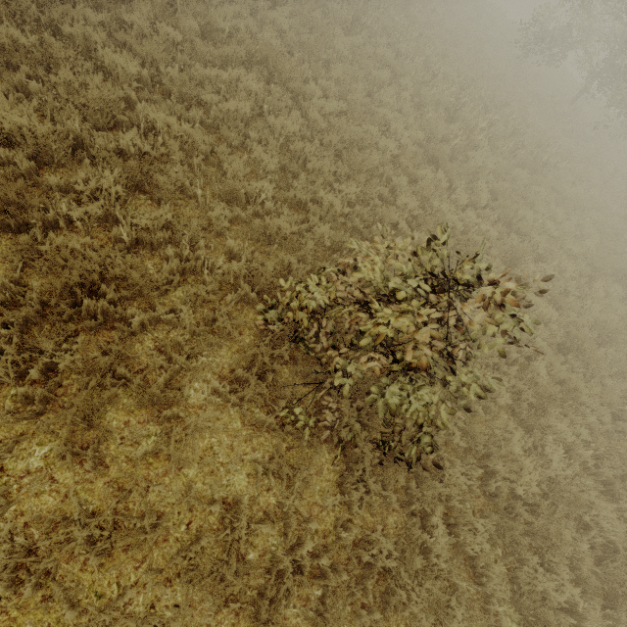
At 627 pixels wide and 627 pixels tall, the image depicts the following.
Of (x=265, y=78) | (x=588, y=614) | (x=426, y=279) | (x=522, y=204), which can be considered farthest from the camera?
(x=522, y=204)

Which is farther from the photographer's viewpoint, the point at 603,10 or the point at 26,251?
the point at 603,10

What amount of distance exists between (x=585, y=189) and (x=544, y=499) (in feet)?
47.3

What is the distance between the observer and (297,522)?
3445 mm

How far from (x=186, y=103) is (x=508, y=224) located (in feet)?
28.7

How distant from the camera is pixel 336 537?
3789 mm

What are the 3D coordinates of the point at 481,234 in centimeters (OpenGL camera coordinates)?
(441, 207, -823)

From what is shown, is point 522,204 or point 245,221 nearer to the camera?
point 245,221

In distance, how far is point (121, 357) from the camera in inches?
142

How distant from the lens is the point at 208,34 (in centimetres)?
757

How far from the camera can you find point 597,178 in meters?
14.1

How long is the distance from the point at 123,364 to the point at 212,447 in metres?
1.38

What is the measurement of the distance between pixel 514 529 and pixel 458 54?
2027 centimetres

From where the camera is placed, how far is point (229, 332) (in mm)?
4434

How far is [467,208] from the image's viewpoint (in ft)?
28.3

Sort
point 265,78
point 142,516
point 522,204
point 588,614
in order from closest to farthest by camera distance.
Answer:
point 142,516 → point 588,614 → point 265,78 → point 522,204

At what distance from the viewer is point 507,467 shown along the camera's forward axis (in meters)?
4.89

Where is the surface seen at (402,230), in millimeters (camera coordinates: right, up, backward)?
(1916, 1789, -6773)

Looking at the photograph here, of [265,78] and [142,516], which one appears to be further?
[265,78]

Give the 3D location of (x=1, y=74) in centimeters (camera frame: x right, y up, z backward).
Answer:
(-496, 380, -499)

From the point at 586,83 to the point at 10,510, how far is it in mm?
28360

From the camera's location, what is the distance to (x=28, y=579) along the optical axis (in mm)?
2646

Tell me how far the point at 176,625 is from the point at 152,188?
5.27m
